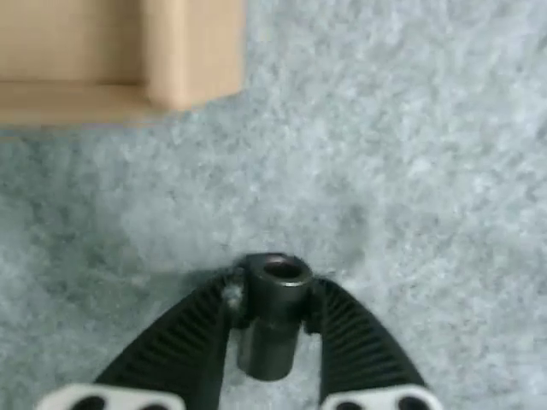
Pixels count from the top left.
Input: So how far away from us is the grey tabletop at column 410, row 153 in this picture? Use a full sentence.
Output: The estimated depth of the grey tabletop at column 410, row 153 from the camera is 9.3cm.
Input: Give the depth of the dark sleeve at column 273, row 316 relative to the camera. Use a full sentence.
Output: The z-distance from the camera to the dark sleeve at column 273, row 316 is 10.4cm.
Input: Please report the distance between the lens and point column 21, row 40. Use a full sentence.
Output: Along the camera's viewing axis, point column 21, row 40 is 8.5cm out.
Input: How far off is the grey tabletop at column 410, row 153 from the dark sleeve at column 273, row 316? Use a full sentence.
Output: The distance of the dark sleeve at column 273, row 316 from the grey tabletop at column 410, row 153 is about 5.5cm.
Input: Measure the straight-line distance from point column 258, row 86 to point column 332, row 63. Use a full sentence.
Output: As the crow flies, point column 258, row 86 to point column 332, row 63 is 1.8cm.
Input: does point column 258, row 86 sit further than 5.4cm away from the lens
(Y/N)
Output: Y
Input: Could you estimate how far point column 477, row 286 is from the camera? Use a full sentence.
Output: The range from the camera to point column 477, row 286 is 10.6cm.
